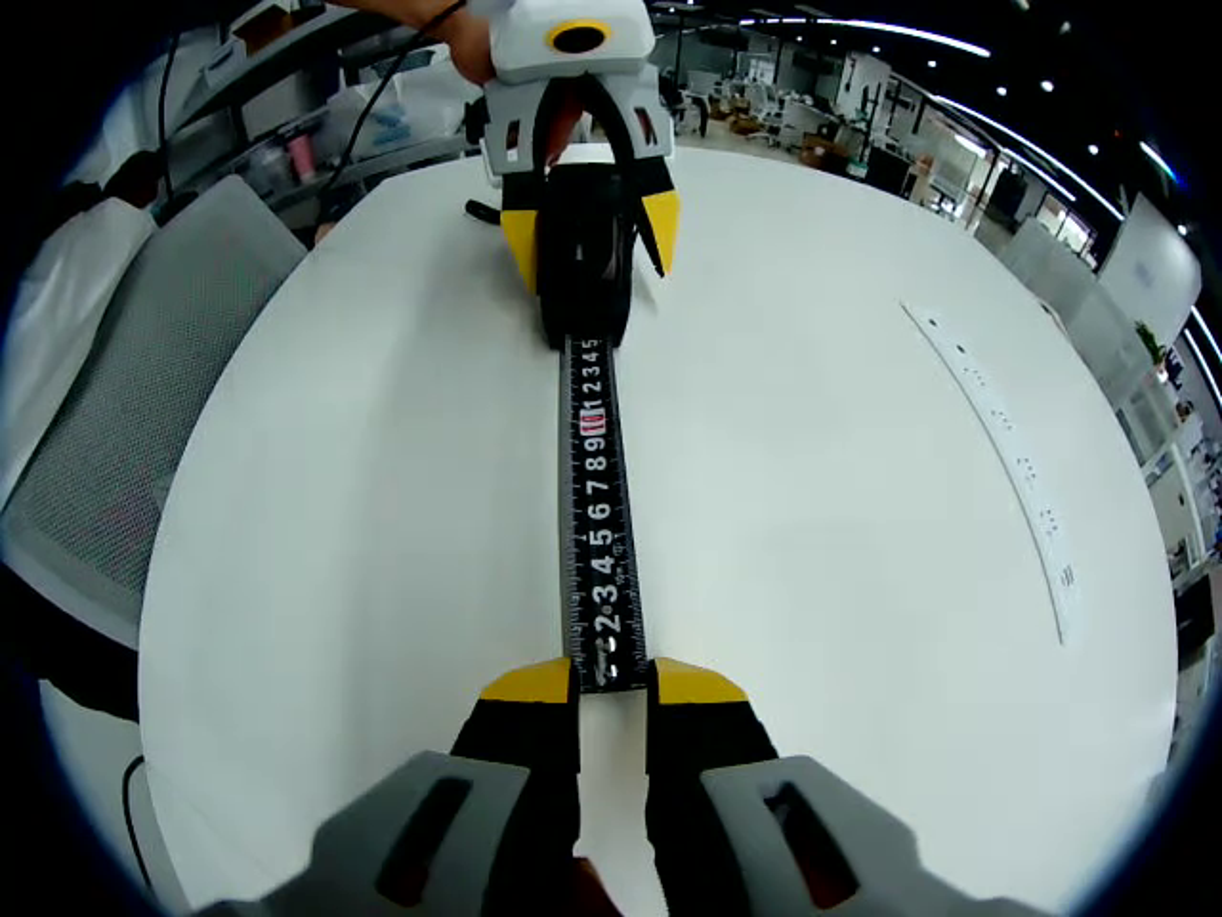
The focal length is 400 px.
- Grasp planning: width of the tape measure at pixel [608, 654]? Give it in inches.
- around 0.9 inches
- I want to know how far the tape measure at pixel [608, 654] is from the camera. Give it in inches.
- around 4.5 inches
